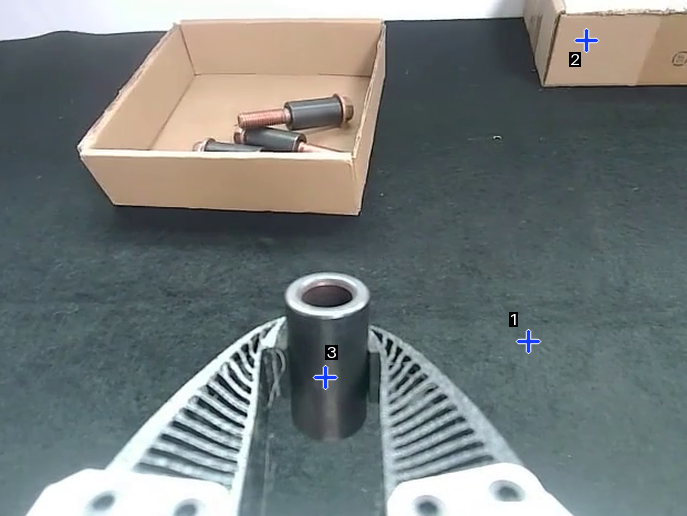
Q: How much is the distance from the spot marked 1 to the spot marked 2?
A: About 203 mm.
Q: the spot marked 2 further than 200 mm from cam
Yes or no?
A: Yes.
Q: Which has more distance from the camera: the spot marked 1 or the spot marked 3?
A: The spot marked 1.
